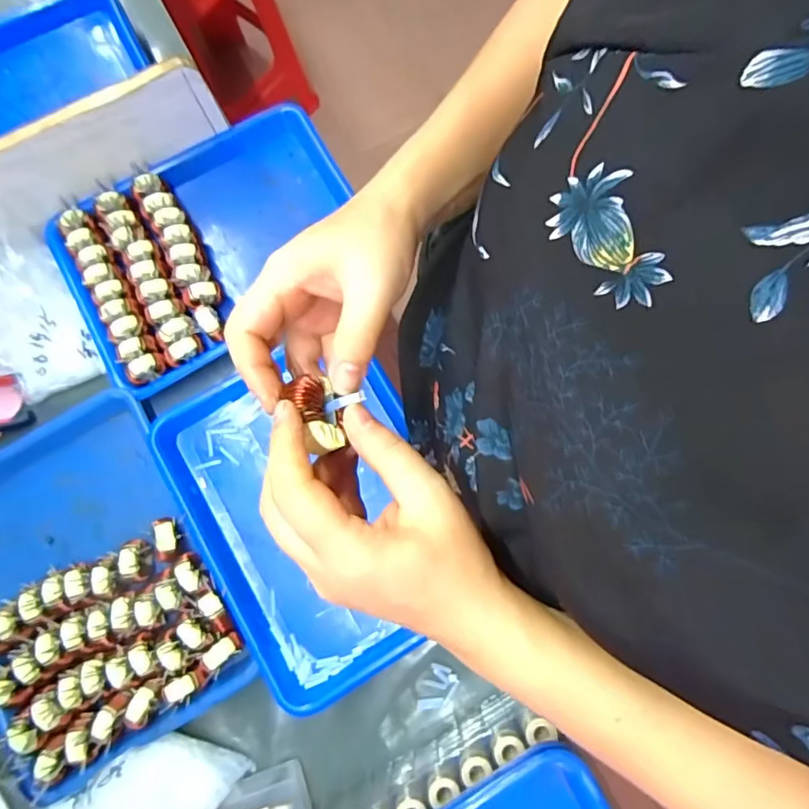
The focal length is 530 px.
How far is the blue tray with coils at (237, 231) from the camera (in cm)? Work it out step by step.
Edges: (83, 319), (348, 179)
Physical span ≈ 34.9 cm
Span in pixels = sqrt((348 - 83)^2 + (319 - 179)^2) = 300 px
Depth = focal length * physical span / span in pixels = 530 * 34.9 / 300 = 61.7 cm
